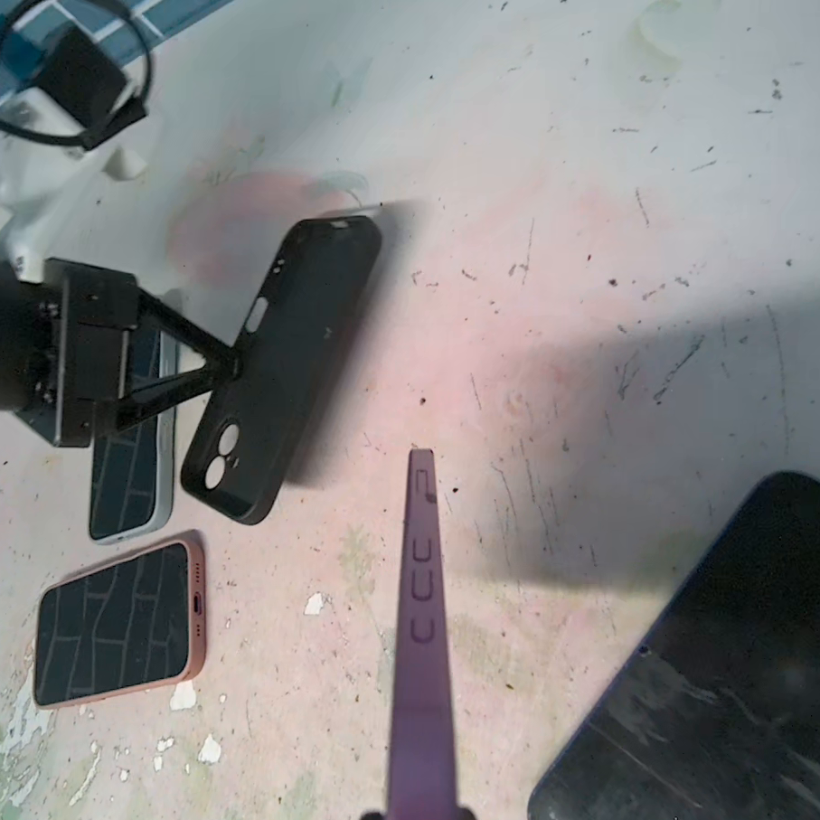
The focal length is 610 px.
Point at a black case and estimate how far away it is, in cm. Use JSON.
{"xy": [287, 349], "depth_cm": 31.1}
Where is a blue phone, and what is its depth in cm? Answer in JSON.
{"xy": [776, 724], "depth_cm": 18.8}
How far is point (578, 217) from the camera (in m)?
0.266
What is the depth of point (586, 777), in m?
0.214
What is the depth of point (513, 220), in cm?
28.3
